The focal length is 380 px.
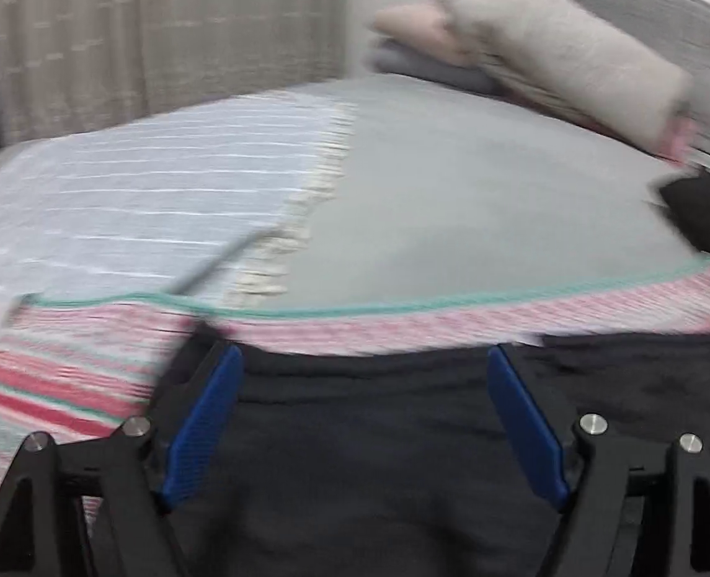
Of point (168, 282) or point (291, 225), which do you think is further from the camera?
point (291, 225)

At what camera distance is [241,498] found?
0.648 feet

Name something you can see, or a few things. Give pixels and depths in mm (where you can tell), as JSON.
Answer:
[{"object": "black quilted jacket", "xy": [377, 455], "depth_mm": 230}, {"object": "light blue checked throw", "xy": [129, 194], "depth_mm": 540}, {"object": "pink patterned blanket", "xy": [36, 387]}]

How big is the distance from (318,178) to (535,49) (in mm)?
915

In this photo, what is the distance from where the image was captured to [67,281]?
0.36m

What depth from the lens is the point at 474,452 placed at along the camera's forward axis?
230 millimetres

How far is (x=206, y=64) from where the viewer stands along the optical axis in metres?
1.57

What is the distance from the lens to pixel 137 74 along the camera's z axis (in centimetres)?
133.8

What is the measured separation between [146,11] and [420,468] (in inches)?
76.37

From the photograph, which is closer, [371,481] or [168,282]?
[371,481]

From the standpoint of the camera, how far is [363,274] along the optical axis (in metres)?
0.41

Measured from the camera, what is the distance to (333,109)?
955 millimetres

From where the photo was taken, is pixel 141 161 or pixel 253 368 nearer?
pixel 253 368

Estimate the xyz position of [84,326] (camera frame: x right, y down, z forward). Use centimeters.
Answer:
(-26.8, 4.4, 30.8)

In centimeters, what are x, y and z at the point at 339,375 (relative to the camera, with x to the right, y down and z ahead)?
(-1.2, 6.7, 28.6)

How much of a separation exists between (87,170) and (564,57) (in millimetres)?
1360

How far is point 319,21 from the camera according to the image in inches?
74.12

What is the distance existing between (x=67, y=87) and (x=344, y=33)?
1703mm
